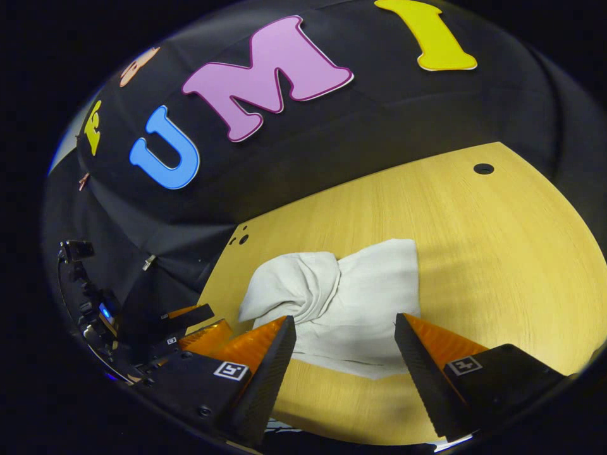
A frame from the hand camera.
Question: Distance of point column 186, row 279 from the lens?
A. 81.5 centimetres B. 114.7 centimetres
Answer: A

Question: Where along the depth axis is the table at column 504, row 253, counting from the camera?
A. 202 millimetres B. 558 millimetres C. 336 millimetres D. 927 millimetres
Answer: A

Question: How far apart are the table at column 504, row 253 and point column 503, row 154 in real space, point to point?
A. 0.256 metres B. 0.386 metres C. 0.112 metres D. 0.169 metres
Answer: B

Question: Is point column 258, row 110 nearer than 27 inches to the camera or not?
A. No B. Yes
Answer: B

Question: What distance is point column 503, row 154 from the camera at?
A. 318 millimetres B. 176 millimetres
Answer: A

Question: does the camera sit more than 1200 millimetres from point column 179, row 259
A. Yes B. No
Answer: B

